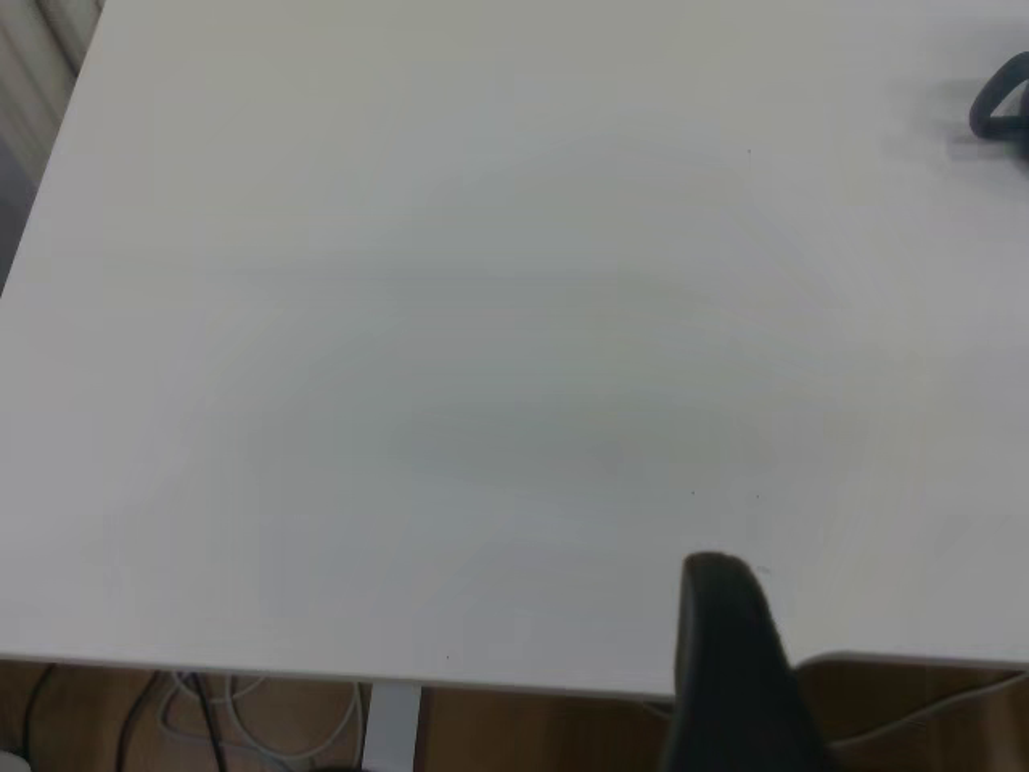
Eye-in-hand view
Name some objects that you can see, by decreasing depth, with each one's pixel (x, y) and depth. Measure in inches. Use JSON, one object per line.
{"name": "white cable", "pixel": [920, 714], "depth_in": 45.5}
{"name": "white curtain", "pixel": [44, 44], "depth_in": 26.5}

